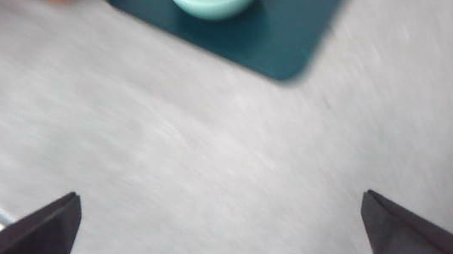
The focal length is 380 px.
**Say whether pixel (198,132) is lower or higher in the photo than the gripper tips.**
higher

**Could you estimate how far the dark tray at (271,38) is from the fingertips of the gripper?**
0.324 m

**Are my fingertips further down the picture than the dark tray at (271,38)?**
yes

